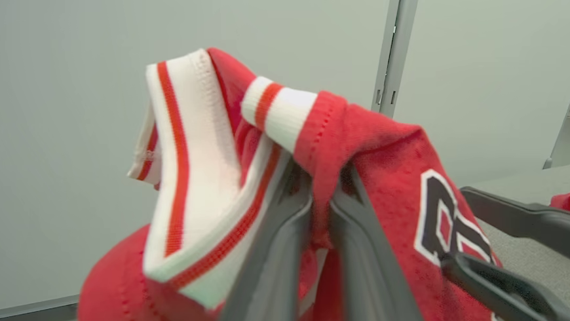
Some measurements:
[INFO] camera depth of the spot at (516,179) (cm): 68.8
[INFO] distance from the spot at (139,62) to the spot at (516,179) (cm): 80.9
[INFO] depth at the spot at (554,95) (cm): 111.0
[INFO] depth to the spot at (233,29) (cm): 58.2
